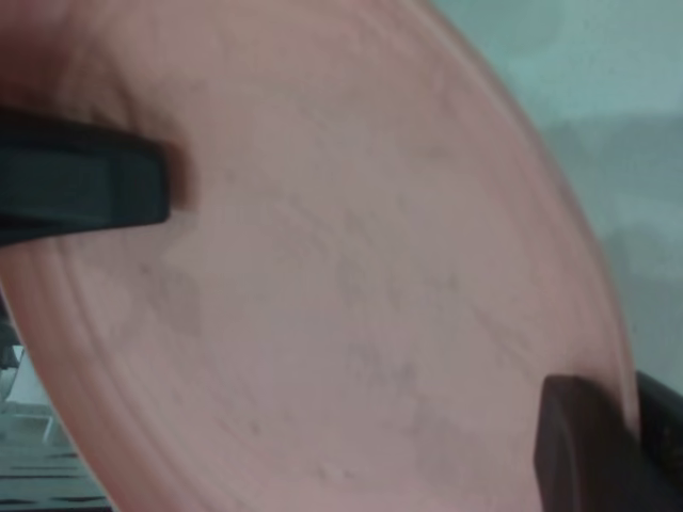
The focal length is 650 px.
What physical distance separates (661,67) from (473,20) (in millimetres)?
100

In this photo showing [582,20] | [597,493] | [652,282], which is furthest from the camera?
[582,20]

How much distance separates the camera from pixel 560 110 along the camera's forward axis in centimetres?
25.2

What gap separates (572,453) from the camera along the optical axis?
0.097 m

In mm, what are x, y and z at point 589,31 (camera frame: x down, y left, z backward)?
(-88, -97, -249)

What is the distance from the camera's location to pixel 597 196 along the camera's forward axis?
23.3 centimetres

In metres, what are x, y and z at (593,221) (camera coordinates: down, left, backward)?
(-0.014, -0.092, -0.233)

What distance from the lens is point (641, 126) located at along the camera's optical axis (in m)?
0.225

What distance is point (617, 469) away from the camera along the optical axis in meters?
0.091

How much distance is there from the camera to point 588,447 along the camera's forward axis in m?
0.097

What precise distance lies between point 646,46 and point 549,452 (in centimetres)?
17.3

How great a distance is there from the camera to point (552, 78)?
10.18 inches

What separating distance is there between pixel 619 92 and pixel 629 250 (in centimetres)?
5.9

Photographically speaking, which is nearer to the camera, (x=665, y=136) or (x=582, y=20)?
(x=665, y=136)

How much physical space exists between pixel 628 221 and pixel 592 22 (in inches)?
3.22

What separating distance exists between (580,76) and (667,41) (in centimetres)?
3.3

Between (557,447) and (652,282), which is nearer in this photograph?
(557,447)

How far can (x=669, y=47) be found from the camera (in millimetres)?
223

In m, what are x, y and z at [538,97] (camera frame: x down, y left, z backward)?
(-0.066, -0.081, -0.262)

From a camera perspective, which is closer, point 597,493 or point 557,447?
point 597,493

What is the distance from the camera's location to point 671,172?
214mm

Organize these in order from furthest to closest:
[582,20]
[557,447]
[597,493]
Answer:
[582,20] > [557,447] > [597,493]

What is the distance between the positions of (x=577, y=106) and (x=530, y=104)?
0.022 metres
